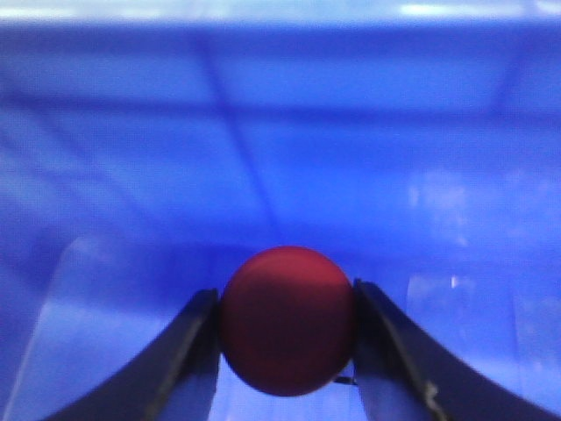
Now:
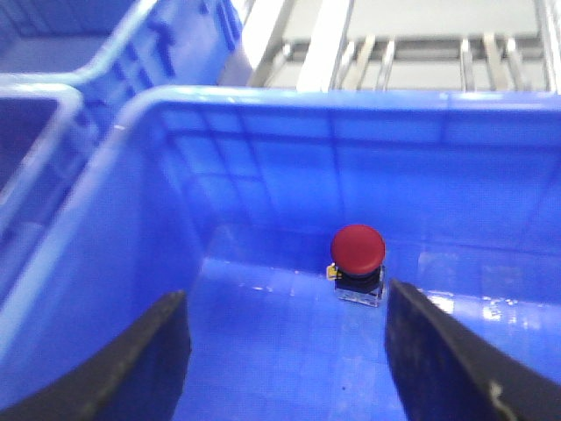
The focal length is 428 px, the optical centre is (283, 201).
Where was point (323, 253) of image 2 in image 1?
hidden
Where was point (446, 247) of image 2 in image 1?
[454, 267]
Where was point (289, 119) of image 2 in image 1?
[100, 60]
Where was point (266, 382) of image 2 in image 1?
out of view
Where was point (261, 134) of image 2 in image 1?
[53, 97]
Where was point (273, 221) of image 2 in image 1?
[158, 234]
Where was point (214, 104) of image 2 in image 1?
out of view
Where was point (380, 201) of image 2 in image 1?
[343, 212]
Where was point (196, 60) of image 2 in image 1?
out of view
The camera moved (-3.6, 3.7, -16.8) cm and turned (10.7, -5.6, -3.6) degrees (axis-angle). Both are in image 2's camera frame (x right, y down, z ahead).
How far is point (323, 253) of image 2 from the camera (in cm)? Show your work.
Same point in image 1: hidden, so can't triangulate
Depth ≈ 37.9 cm
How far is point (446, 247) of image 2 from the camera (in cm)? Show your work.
Same point in image 1: (454, 267)
Lens distortion: small
Without the rotation = (454, 267) rotated by (-10.7, 5.6, 3.6) degrees = (508, 371)
Shift in y = 371 − 247 = 124 px
Pixels from centre = 371 − 201 = 170 px
Depth = (focal length × move down − pixels from centre × move ahead) / shift = (428 × 3.7 − 170 × (-16.8)) / 124 = (1583.6 − (-2856)) / 124 = 4439.6 / 124 = 35.8 cm
